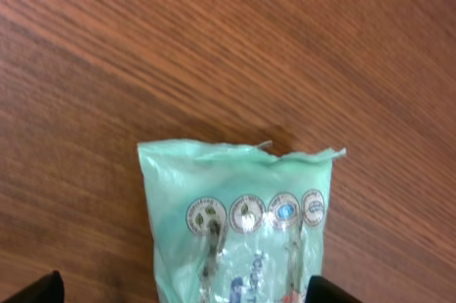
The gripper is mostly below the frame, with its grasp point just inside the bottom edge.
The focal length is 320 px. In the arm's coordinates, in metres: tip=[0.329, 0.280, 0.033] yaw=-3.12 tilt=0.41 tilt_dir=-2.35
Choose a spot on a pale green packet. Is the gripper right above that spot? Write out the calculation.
Pale green packet: pixel (238, 199)
Spot straight below the gripper: (175, 275)
Error right in the picture ~ 0.021 m
Error up in the picture ~ 0.026 m
Picture right, in the arm's axes = (cos(yaw), sin(yaw)) = (cos(-3.12), sin(-3.12)) = (-1.000, -0.022)
Picture up, in the arm's axes = (-sin(yaw), cos(yaw)) = (0.022, -1.000)
Move = error right * picture right + error up * picture up = 0.021 * (-1.000, -0.022) + 0.026 * (0.022, -1.000) = (-0.020, -0.026) m
New position = tip + move = (0.329, 0.280) + (-0.020, -0.026) = (0.309, 0.254) m
Length of the move = sqrt((-0.020)**2 + (-0.026)**2) = 0.033 m
Lined up (within 0.02 m)? 0.033 >= 0.02, so no
